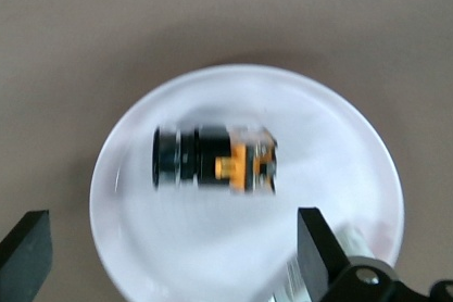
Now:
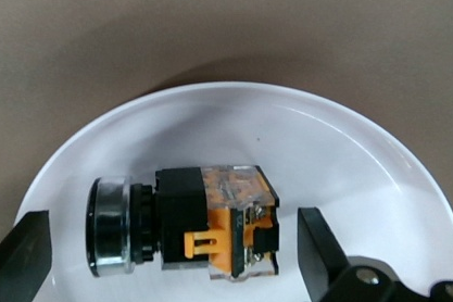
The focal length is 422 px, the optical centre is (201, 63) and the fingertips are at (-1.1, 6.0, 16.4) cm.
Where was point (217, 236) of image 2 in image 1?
[236, 163]
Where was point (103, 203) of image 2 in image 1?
[164, 142]
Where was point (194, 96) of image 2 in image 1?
[223, 75]
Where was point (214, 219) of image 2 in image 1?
[235, 155]
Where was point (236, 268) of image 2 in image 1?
[247, 185]
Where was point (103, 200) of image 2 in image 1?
[164, 140]
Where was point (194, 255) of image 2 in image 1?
[221, 177]
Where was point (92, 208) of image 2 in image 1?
[157, 144]
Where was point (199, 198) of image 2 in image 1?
[226, 140]
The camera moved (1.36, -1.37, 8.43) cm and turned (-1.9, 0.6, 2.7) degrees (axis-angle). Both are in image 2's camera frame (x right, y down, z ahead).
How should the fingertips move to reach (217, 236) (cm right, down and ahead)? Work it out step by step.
Same point in image 1: (236, 163)
Lens distortion: small
Without the rotation = (236, 163) rotated by (1.9, -0.6, -2.7) degrees = (236, 147)
Shift in y = 147 - 236 = -89 px
Pixels from centre = 147 - 63 = 84 px
Depth = (focal length * move down - pixels from centre * move ahead) / shift = (422 * (-1.37) - 84 * 8.43) / (-89) = (-578.14 - 708.12) / (-89) = -1286.26 / (-89) = 14.5 cm
Right of the camera = (x - centre x) * depth / focal length = (217 - 201) * 14.5 / 422 = 0.5 cm
Down from the camera = (y - centre y) * depth / focal length = (236 - 63) * 14.5 / 422 = 5.9 cm
From the fingertips = (right, down, depth) - fingertips = (0.5, 5.9, 14.5) - (-1.1, 6.0, 16.4) = (1.6, -0.1, -1.9) cm
Would the fingertips close on that exact spot? yes
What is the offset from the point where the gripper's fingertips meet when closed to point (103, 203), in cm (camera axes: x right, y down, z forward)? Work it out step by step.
Same point in image 1: (164, 142)
Lens distortion: small
Without the rotation = (164, 142) rotated by (1.9, -0.6, -2.7) degrees = (163, 129)
Shift in y = 129 - 203 = -74 px
Pixels from centre = 129 - 63 = 66 px
Depth = (focal length * move down - pixels from centre * move ahead) / shift = (422 * (-1.37) - 66 * 8.43) / (-74) = (-578.14 - 556.38) / (-74) = -1134.52 / (-74) = 15.3 cm
Right of the camera = (x - centre x) * depth / focal length = (103 - 201) * 15.3 / 422 = -3.6 cm
Down from the camera = (y - centre y) * depth / focal length = (203 - 63) * 15.3 / 422 = 5.1 cm
From the fingertips = (right, down, depth) - fingertips = (-3.6, 5.1, 15.3) - (-1.1, 6.0, 16.4) = (-2.5, -0.9, -1.1) cm
Would the fingertips close on that exact spot? maybe
